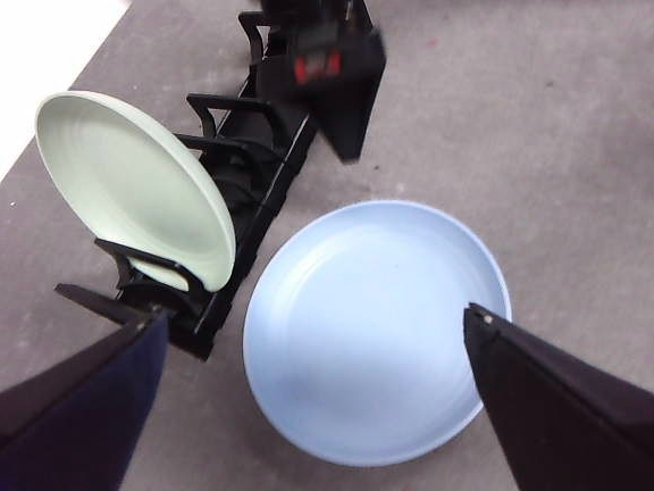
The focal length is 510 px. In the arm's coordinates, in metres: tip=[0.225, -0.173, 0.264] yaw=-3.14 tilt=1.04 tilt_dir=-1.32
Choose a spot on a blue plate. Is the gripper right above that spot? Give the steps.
Blue plate: pixel (376, 326)
Where the gripper would land: (480, 483)
Error right in the image: about -0.054 m
Error up in the image: about 0.108 m
Image right, in the arm's axes = (cos(yaw), sin(yaw)) = (cos(-3.14), sin(-3.14)) = (-1.000, -0.002)
Image up, in the arm's axes = (-sin(yaw), cos(yaw)) = (0.002, -1.000)
Move = error right * image right + error up * image up = -0.054 * (-1.000, -0.002) + 0.108 * (0.002, -1.000) = (0.054, -0.108) m
New position = tip + move = (0.225, -0.173) + (0.054, -0.108) = (0.279, -0.281) m
Length of the move = sqrt(0.054^2 + (-0.108)^2) = 0.121 m
Lined up (within 0.02 m)? 0.121 >= 0.02, so no
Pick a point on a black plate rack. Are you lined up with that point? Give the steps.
Black plate rack: pixel (274, 173)
Where the gripper would land: (480, 483)
Error right in the image: about -0.132 m
Error up in the image: about 0.263 m
Image right, in the arm's axes = (cos(yaw), sin(yaw)) = (cos(-3.14), sin(-3.14)) = (-1.000, -0.002)
Image up, in the arm's axes = (-sin(yaw), cos(yaw)) = (0.002, -1.000)
Move = error right * image right + error up * image up = -0.132 * (-1.000, -0.002) + 0.263 * (0.002, -1.000) = (0.133, -0.263) m
New position = tip + move = (0.225, -0.173) + (0.133, -0.263) = (0.358, -0.436) m
Length of the move = sqrt(0.133^2 + (-0.263)^2) = 0.295 m
Lined up (within 0.02 m)? 0.295 >= 0.02, so no
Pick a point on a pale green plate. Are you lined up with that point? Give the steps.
Pale green plate: pixel (133, 184)
Where the gripper would land: (480, 483)
Error right in the image: about -0.227 m
Error up in the image: about 0.227 m
Image right, in the arm's axes = (cos(yaw), sin(yaw)) = (cos(-3.14), sin(-3.14)) = (-1.000, -0.002)
Image up, in the arm's axes = (-sin(yaw), cos(yaw)) = (0.002, -1.000)
Move = error right * image right + error up * image up = -0.227 * (-1.000, -0.002) + 0.227 * (0.002, -1.000) = (0.227, -0.227) m
New position = tip + move = (0.225, -0.173) + (0.227, -0.227) = (0.452, -0.400) m
Length of the move = sqrt(0.227^2 + (-0.227)^2) = 0.321 m
Lined up (within 0.02 m)? 0.321 >= 0.02, so no
